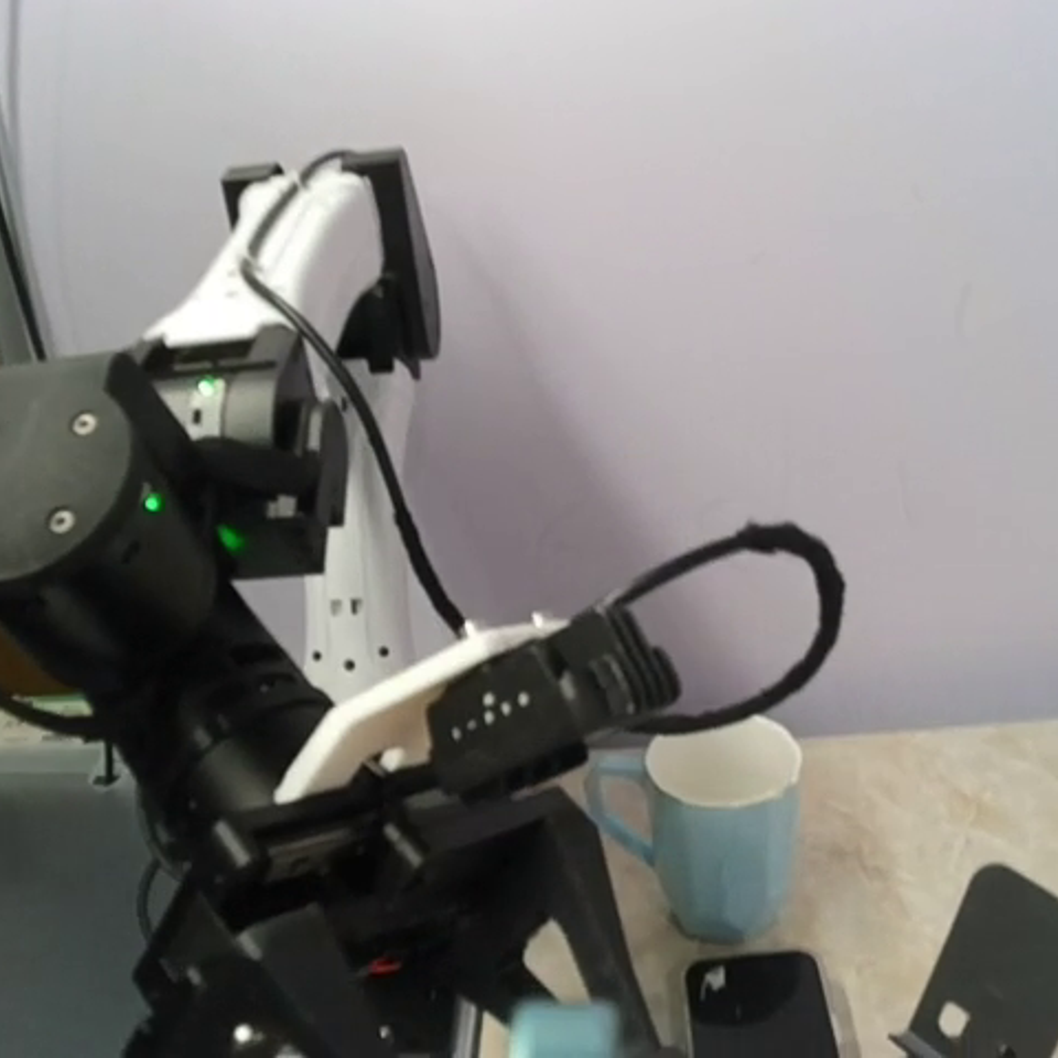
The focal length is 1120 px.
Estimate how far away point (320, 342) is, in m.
0.427
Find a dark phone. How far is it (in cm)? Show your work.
Location: (752, 1003)
Edge pixels: (688, 1005), (827, 1005)
Size in pixels = 827 − 688 = 139 px
Actual size ≈ 7.1 cm
Depth = focal length × actual size / size in pixels = 1120 × 7.1 / 139 = 57.2 cm
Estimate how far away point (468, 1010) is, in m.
0.577
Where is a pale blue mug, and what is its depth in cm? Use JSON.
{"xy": [741, 849], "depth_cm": 56.2}
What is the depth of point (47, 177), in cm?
67.9
